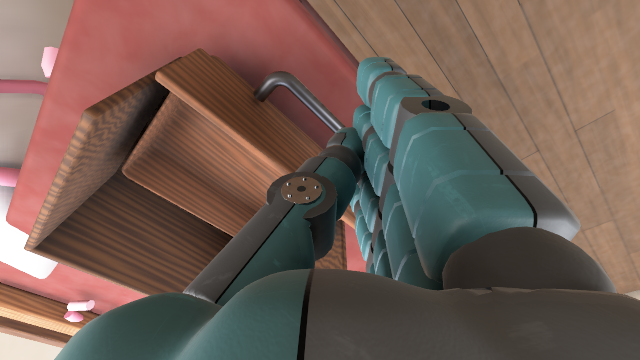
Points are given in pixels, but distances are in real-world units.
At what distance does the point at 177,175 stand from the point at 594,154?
1.676 metres

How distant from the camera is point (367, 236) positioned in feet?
0.511

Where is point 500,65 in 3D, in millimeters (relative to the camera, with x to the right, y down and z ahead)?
(670, -425, 955)

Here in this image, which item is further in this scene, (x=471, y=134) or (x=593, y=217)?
(x=593, y=217)

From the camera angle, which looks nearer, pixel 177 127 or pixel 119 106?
pixel 119 106

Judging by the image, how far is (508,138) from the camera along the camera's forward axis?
114.2 centimetres

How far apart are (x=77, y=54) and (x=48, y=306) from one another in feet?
2.263

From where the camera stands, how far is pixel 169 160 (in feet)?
1.045

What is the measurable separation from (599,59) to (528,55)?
0.846ft

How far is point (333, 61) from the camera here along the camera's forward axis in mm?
274

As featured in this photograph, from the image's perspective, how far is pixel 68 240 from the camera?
0.291 m

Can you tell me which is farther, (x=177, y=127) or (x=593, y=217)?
(x=593, y=217)

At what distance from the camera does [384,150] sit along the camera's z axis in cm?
12.3

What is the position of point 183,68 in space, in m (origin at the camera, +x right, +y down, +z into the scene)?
(-0.097, -0.079, 0.183)

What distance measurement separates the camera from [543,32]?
0.885m

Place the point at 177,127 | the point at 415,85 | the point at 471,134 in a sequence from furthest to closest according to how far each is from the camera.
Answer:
the point at 177,127, the point at 415,85, the point at 471,134

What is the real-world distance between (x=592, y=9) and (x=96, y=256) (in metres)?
1.425

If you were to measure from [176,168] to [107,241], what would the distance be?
0.402 ft

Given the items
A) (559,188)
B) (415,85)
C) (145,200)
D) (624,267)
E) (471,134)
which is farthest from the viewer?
(624,267)

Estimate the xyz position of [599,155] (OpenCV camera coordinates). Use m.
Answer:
(1.283, -0.112, 1.181)

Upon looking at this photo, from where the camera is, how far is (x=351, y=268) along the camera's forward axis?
514 mm

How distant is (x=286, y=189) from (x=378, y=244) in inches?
1.97

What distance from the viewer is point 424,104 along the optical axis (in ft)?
0.324
